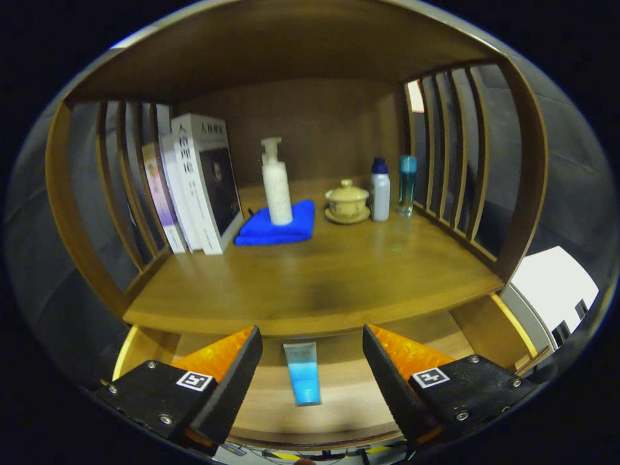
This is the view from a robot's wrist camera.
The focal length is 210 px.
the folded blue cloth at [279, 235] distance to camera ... 361 mm.
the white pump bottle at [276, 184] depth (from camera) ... 365 mm.
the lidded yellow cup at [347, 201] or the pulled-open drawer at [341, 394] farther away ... The lidded yellow cup.
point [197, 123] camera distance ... 257 mm.
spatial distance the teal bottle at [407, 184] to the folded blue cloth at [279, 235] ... 285 mm.
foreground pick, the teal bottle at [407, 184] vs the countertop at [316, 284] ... The countertop.
